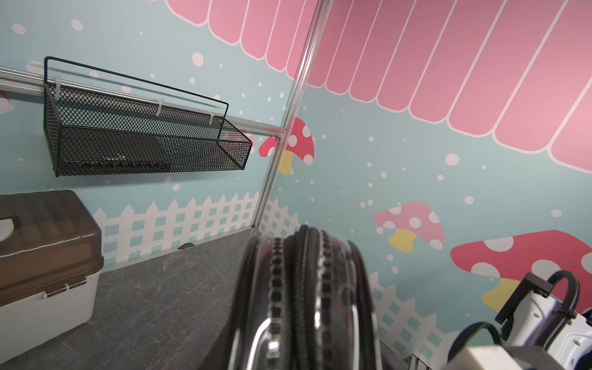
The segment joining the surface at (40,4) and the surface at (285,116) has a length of 675 mm.
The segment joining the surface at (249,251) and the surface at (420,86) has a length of 734 mm.
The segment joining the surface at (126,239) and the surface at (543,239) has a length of 1061 mm.
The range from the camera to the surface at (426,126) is 627 mm.
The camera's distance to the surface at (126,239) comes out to 619 mm.
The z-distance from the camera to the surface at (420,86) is 630 mm.
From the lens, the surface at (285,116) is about 901 mm away.
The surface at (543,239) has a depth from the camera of 509 mm.
